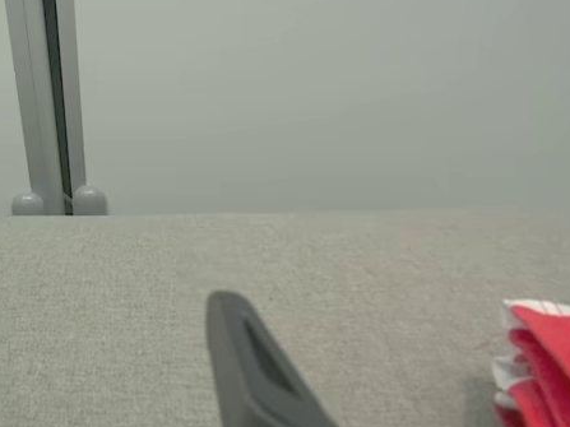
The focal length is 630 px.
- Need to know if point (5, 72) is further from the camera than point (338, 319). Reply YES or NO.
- YES
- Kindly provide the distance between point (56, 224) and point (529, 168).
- roughly 533 mm
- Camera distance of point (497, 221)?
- roughly 442 mm
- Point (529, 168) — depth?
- roughly 750 mm
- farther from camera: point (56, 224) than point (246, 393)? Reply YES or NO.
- YES
